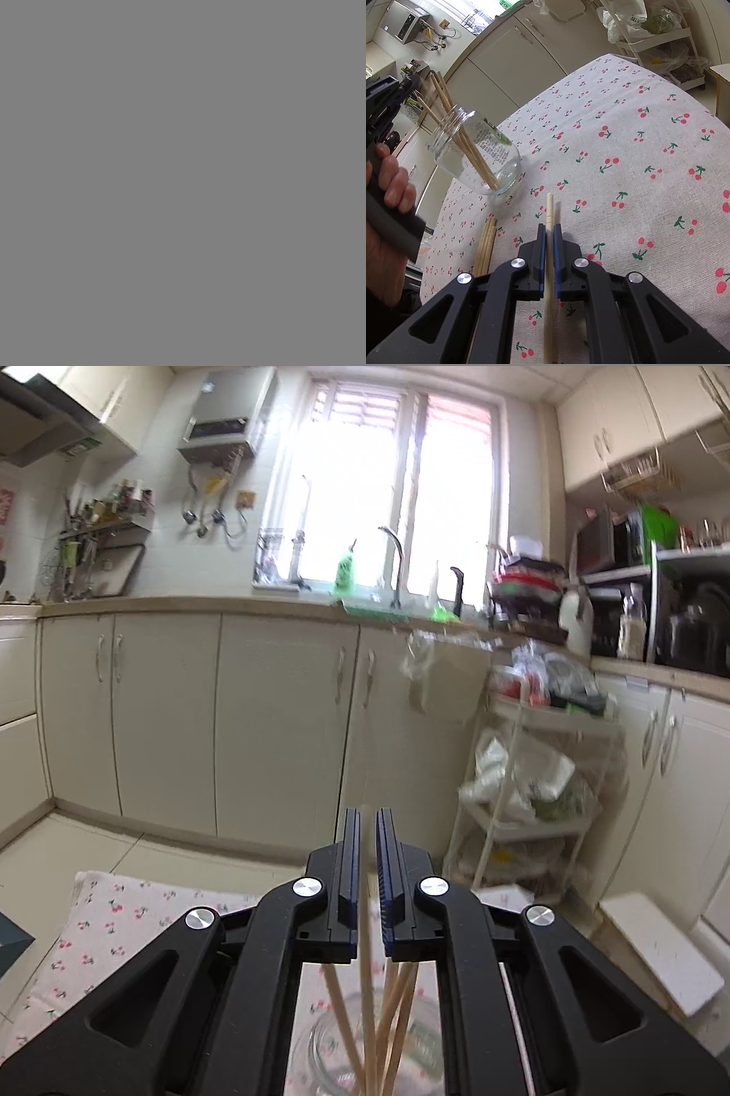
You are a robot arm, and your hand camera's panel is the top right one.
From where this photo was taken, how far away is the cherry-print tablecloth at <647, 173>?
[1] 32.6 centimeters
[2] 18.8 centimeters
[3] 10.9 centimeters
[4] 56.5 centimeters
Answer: [3]
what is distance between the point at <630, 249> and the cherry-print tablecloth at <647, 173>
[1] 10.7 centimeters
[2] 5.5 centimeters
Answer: [2]
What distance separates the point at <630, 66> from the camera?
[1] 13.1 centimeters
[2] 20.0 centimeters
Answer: [2]
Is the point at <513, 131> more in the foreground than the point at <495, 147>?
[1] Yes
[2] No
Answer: [2]
